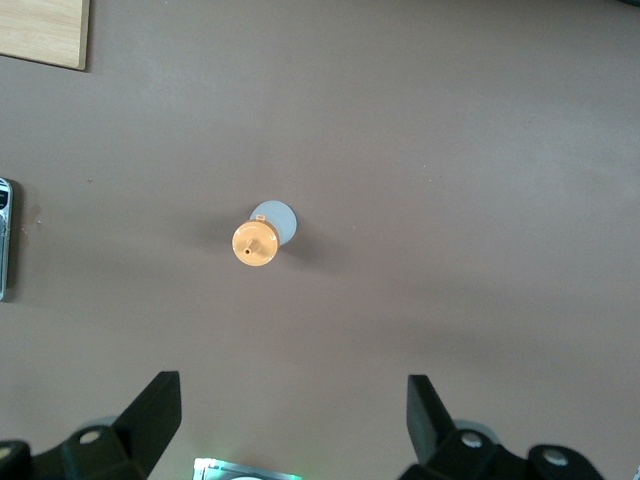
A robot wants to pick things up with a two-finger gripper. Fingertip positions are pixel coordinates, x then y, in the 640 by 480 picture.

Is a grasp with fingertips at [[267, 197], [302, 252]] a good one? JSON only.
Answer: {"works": false, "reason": "slips"}

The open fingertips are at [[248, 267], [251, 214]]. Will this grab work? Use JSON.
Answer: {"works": true}

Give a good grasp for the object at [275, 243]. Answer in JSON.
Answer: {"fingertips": [[233, 221], [280, 261]]}

